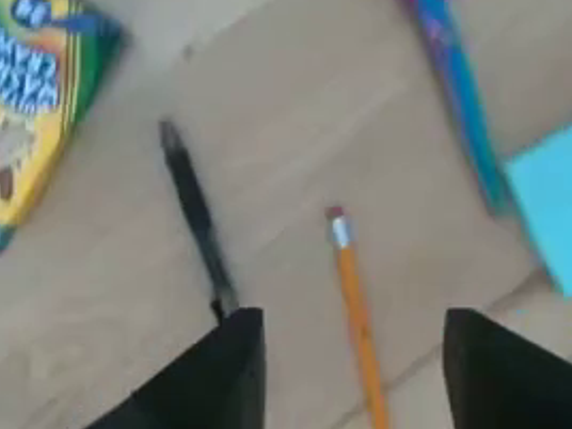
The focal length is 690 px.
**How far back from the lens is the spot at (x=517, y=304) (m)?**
0.353

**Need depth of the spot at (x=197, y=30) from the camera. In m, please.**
0.318

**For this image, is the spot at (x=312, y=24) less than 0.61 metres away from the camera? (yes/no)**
yes

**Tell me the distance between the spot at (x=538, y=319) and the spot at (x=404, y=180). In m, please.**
0.104

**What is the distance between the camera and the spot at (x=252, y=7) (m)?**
0.321

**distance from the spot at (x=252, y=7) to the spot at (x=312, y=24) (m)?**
0.029

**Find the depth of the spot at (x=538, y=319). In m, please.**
0.356

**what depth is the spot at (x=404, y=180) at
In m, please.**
0.339

